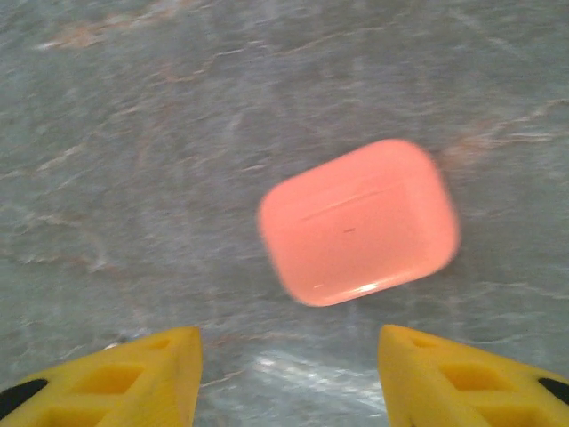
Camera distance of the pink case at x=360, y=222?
Around 4.1 in
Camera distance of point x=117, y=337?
Around 6.3 in
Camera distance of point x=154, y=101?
Around 5.7 in
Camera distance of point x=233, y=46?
Around 5.2 in
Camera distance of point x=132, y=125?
Around 5.8 in
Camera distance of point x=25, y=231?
Around 6.7 in
